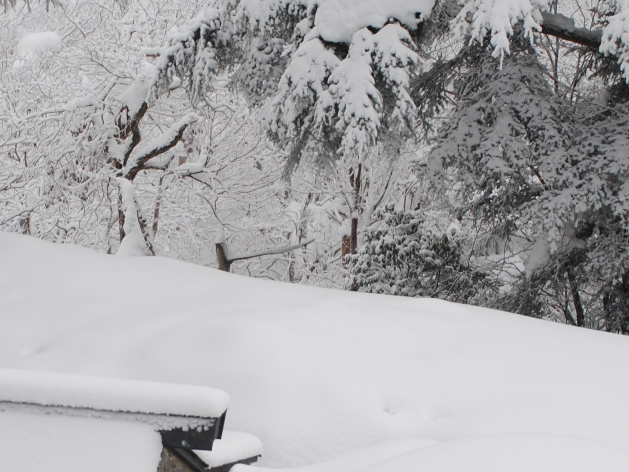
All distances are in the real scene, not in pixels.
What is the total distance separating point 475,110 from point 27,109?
11.2 meters

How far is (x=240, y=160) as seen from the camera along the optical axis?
1813 cm

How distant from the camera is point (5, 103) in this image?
1643cm

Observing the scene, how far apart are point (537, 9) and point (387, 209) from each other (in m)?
3.58

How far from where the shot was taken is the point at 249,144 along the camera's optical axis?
17.6 m

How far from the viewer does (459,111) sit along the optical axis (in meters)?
8.25

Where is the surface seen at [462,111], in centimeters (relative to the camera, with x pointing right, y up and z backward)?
(135, 115, -820)

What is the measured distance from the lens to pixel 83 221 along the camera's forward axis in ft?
53.4

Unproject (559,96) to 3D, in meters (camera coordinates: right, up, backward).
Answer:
(2.34, 1.35, -8.60)

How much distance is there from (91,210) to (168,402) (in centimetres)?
1382

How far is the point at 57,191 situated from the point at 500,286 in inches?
322

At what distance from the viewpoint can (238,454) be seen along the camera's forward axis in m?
2.73

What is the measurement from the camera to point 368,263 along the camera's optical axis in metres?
9.82

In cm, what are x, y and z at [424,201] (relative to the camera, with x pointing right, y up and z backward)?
(136, 45, -1119)

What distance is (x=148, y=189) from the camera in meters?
17.1

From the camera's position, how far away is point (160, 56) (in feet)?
31.3
